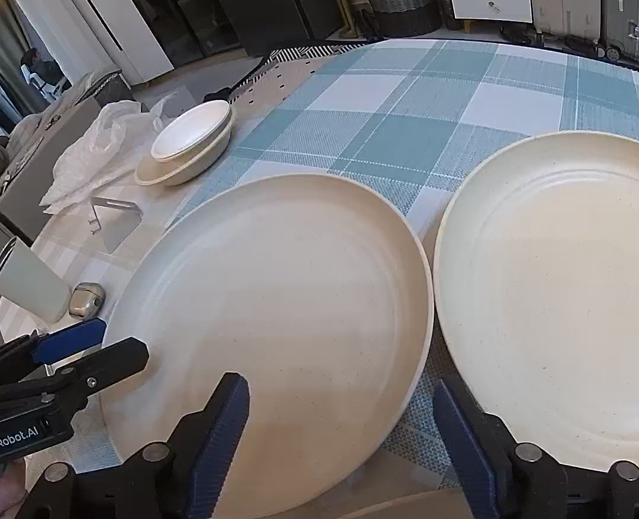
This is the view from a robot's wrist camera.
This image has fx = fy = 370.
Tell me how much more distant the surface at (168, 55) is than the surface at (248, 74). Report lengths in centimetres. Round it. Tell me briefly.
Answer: Roughly 65 cm.
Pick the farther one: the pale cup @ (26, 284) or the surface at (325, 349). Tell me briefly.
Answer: The farther one is the pale cup @ (26, 284).
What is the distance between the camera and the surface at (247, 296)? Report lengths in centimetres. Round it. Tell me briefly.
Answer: The camera is 22 cm from the surface at (247, 296).
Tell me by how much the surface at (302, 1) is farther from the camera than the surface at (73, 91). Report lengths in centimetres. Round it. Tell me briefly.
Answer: About 32 cm.
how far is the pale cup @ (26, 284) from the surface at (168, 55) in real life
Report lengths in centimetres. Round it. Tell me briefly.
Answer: They're about 294 cm apart.
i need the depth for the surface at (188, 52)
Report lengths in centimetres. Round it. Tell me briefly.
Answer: About 252 cm from the camera.
